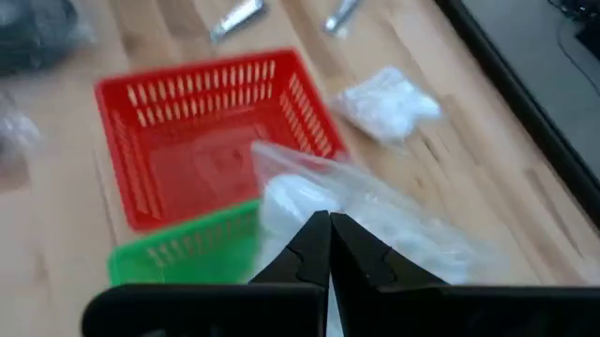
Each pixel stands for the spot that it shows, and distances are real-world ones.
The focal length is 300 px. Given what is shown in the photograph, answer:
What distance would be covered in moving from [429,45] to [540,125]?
0.162 metres

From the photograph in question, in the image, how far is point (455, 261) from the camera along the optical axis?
278 mm

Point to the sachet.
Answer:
(309, 202)

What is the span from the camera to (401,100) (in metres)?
0.294

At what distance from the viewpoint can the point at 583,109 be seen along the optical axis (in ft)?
6.007

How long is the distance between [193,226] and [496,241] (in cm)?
28.4

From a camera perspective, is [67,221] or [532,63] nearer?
[67,221]

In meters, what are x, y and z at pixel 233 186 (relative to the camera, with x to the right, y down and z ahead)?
(-0.056, 0.014, 0.256)

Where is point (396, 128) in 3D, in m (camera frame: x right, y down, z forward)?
(0.090, -0.039, 0.284)

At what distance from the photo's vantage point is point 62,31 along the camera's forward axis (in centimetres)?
25.1

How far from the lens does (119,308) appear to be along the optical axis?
0.036m

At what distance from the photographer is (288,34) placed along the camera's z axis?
338 millimetres

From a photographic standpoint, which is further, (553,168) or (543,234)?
(553,168)

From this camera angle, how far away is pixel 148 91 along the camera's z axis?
22.5 centimetres

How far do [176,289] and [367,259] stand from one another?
46mm

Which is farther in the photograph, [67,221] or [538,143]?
[538,143]

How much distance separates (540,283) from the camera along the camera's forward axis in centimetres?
29.1

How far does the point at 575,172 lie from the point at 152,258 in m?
0.432
